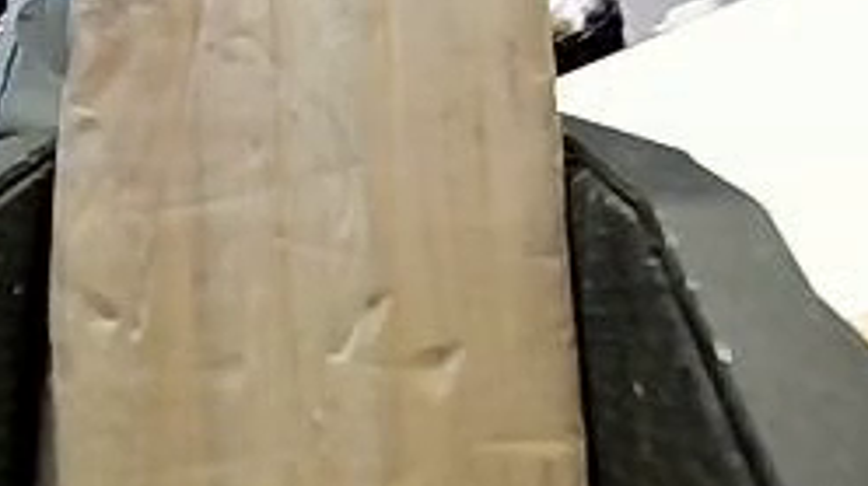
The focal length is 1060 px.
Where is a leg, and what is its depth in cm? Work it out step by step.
Location: (330, 82)
Edge pixels: (71, 41), (551, 41)
Span in the image = 551 - 71 = 480 px
Real span ≈ 3.6 cm
Distance = focal length · real span / span in the image = 1060 · 3.6 / 480 = 8.0 cm
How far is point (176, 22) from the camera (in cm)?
7.9
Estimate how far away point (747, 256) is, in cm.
6.5
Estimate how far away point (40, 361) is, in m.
0.076
